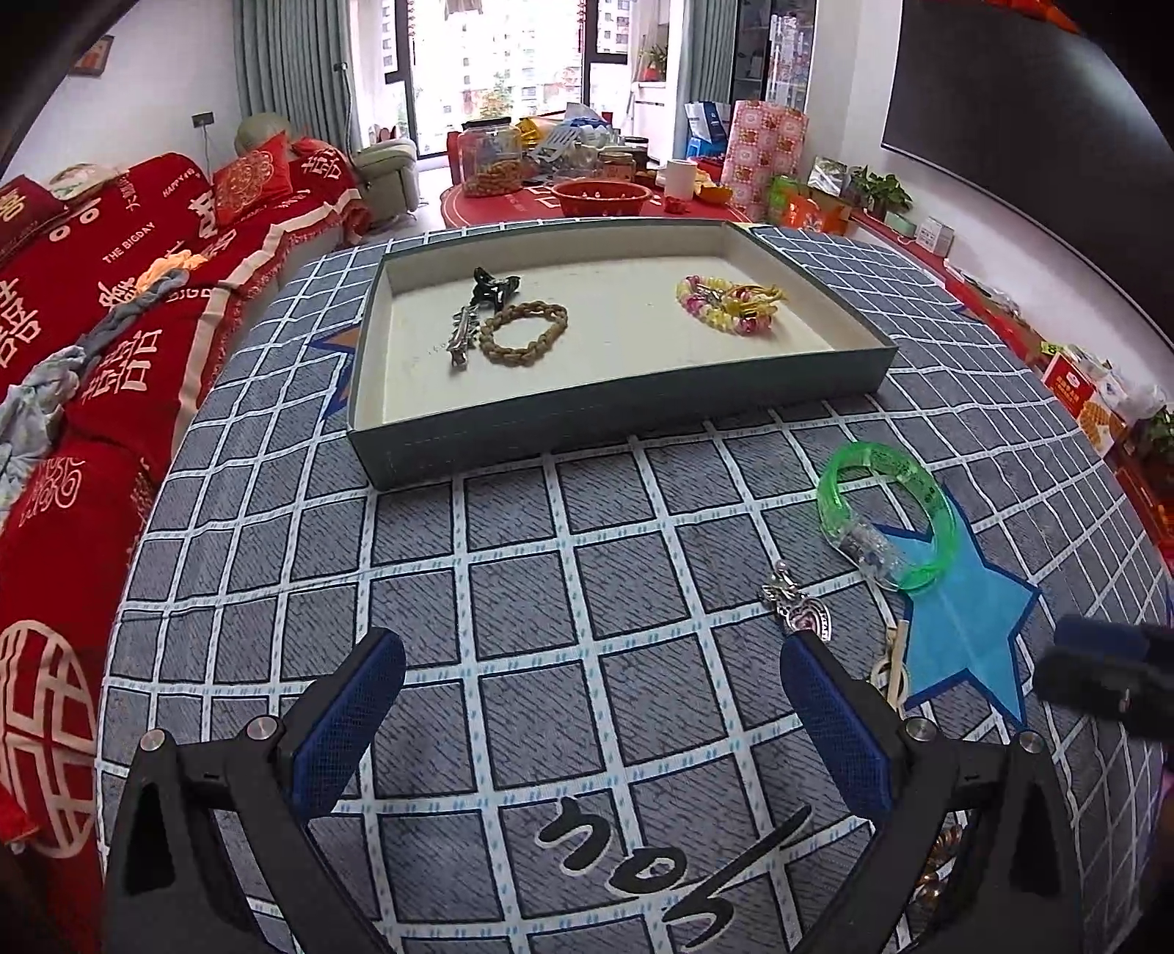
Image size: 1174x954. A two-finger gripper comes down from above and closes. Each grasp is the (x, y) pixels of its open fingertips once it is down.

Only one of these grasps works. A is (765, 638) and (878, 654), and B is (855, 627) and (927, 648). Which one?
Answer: B

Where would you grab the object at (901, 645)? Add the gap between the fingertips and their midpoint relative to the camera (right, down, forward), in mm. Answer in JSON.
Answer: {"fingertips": [[842, 641], [936, 656]], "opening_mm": 47, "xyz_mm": [112, 55, 136]}

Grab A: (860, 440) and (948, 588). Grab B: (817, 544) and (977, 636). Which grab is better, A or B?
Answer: A

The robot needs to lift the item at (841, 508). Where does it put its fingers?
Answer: [[846, 441], [921, 600]]

